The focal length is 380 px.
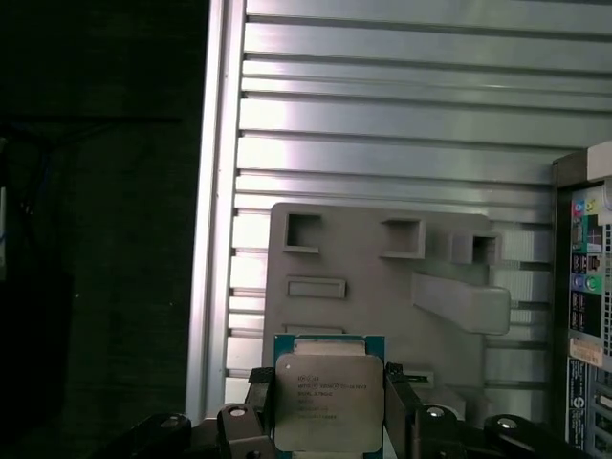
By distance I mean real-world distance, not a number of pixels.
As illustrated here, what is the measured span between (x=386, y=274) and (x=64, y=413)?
1.257 m

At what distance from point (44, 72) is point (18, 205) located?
1.549 ft

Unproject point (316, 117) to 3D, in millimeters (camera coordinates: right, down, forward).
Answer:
(12, -118, 384)

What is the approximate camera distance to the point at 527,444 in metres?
0.099

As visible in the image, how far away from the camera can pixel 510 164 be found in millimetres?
383

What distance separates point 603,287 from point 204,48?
4.086ft

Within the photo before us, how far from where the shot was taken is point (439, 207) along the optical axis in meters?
0.381

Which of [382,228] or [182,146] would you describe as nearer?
[382,228]

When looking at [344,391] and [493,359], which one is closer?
[344,391]

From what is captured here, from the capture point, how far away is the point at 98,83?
47.53 inches

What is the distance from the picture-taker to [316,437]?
14.7cm

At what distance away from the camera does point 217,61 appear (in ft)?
1.255

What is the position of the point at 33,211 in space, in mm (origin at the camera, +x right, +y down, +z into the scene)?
(-856, -68, 1189)

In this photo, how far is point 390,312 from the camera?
0.370 metres

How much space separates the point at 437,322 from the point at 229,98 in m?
0.304

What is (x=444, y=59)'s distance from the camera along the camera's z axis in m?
0.386

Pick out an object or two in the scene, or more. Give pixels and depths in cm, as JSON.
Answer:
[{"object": "cpu", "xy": [329, 399], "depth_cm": 14.8}, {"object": "grey fixture", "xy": [383, 287], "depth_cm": 37.1}, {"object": "slatted metal tabletop", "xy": [383, 125], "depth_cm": 38.4}]

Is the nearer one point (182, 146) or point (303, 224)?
point (303, 224)
